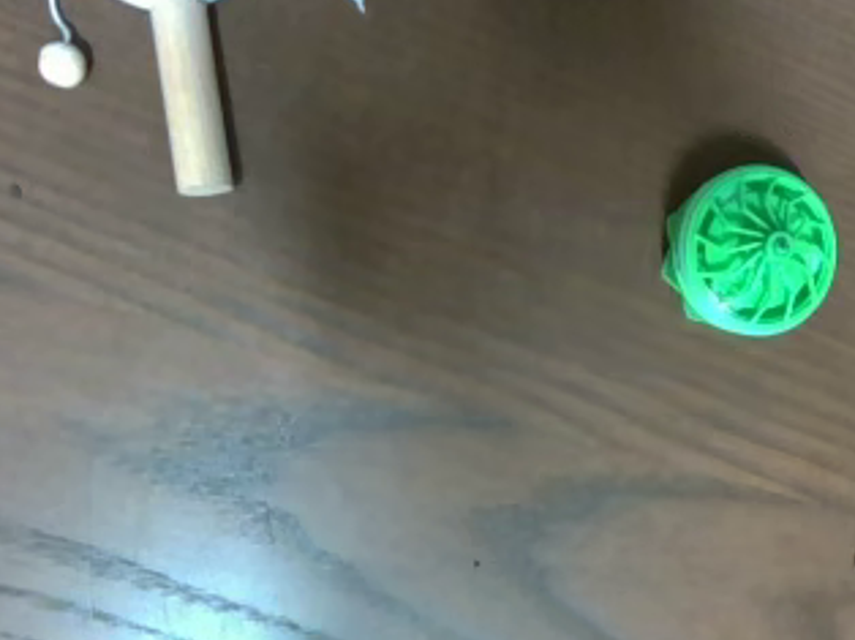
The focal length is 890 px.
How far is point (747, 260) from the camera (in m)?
0.264
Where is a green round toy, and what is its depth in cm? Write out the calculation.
Position in the image: (747, 270)
Edge pixels: (684, 300), (824, 206)
Apparent size = sqrt((824 - 684)^2 + (300 - 206)^2) = 169 px
Real size ≈ 5.1 cm
Distance from the camera = focal length * real size / apparent size = 890 * 5.1 / 169 = 26.9 cm
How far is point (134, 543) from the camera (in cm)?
25.8
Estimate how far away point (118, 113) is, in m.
0.251
